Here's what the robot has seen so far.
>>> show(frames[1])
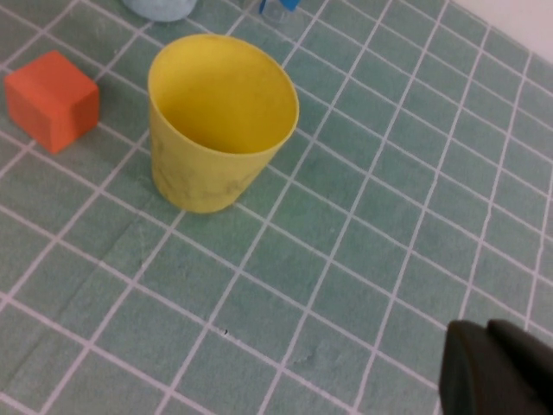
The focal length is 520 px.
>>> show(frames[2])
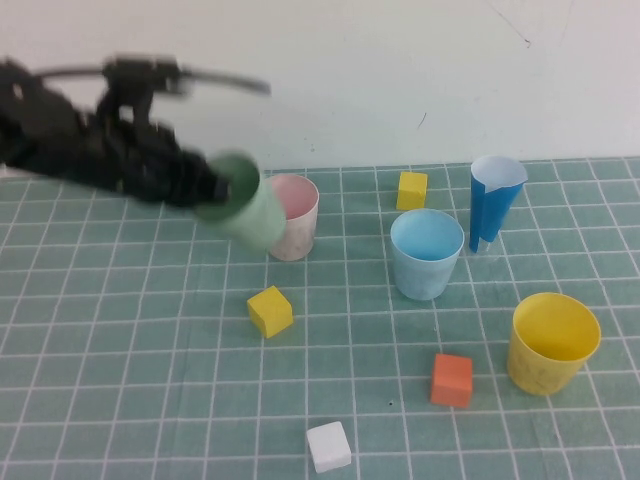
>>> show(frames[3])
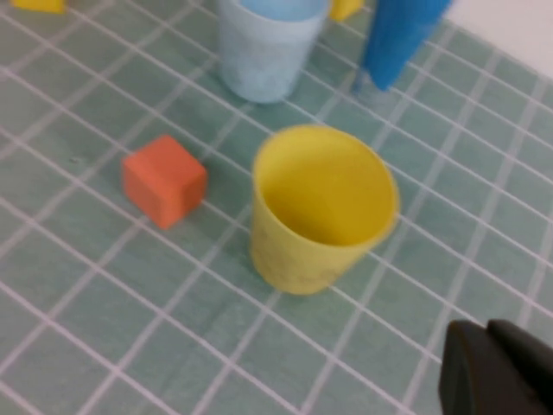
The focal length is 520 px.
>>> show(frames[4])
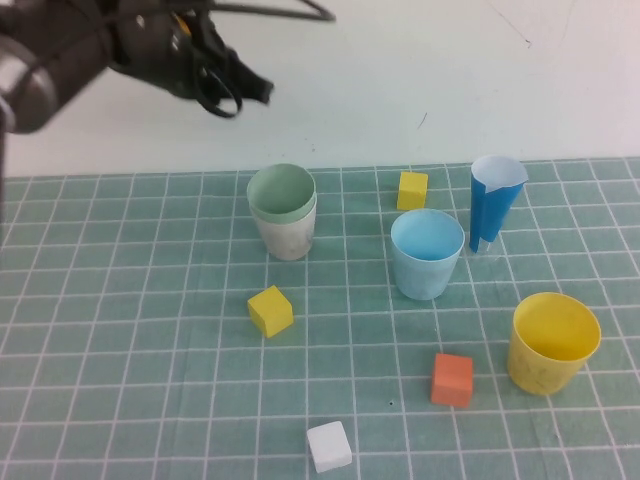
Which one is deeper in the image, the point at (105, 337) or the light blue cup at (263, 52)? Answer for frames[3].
light blue cup at (263, 52)
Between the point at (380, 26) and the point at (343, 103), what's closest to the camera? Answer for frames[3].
point at (380, 26)
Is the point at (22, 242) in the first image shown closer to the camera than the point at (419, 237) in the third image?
yes
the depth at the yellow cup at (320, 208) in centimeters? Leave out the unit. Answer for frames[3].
34.8
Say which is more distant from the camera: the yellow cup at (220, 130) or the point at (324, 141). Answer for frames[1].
point at (324, 141)
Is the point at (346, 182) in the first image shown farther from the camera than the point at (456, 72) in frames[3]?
no
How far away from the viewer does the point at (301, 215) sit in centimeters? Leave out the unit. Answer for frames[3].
35.8
